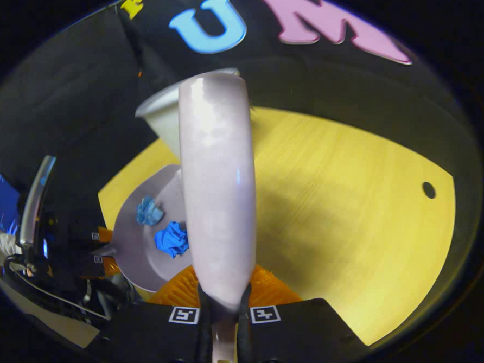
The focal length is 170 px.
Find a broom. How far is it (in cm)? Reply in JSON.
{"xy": [218, 194], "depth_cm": 8.9}
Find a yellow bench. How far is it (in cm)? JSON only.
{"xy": [349, 210], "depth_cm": 27.5}
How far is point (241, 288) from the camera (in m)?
0.096
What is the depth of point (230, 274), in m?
0.094
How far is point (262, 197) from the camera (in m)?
0.370
